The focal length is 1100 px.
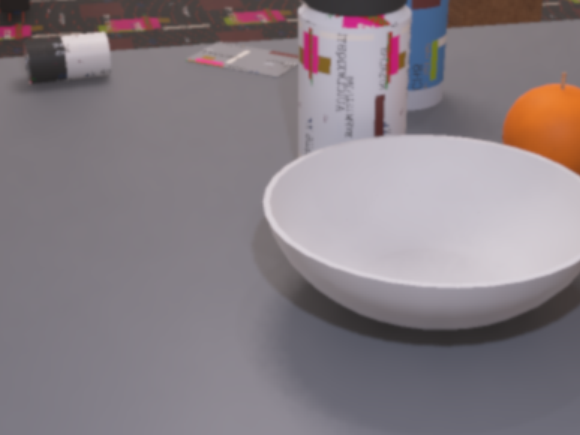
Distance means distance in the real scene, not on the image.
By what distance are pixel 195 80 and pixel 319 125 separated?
23.4 centimetres

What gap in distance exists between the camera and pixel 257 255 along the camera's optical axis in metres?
0.604

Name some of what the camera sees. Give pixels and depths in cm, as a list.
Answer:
- bowl (435, 228): 61.5 cm
- card (246, 59): 89.6 cm
- jar (352, 56): 61.9 cm
- battery (66, 57): 83.3 cm

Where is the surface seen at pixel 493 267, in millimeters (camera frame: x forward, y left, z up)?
(583, -108, -27)

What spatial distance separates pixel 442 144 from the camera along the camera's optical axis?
0.624m

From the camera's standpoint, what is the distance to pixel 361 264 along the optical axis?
58.6 cm

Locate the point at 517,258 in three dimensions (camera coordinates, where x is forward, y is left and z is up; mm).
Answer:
(583, -121, -22)

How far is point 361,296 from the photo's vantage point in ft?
1.625

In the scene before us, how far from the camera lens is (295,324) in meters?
0.542

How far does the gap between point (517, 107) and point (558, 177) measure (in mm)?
91

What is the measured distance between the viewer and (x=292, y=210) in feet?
1.911

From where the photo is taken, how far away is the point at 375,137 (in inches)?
25.32

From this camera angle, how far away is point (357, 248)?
59.9 cm
